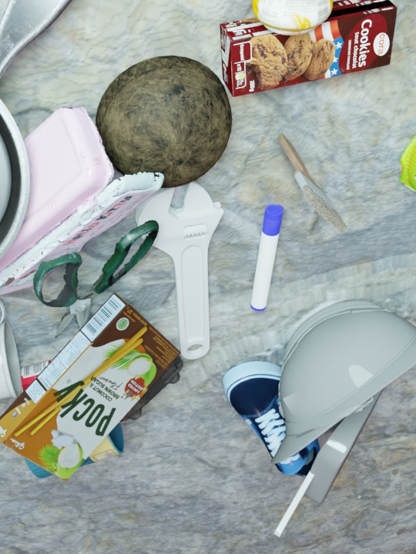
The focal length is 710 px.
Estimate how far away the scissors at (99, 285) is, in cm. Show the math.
Opposite edges: (33, 285), (156, 235)
True size parallel to the image plane ~ 13.5 cm
Size in the image = sqrt((156 - 33)**2 + (285 - 235)**2) = 133 px
Distance from the camera = focal length * true size / size in the image = 710 * 13.5 / 133 = 72.1 cm
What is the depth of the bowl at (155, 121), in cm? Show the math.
Opposite edges: (95, 119), (232, 119)
True size parallel to the image plane ~ 11.9 cm
Size in the image = 232 - 95 = 137 px
Distance from the camera = focal length * true size / size in the image = 710 * 11.9 / 137 = 61.7 cm
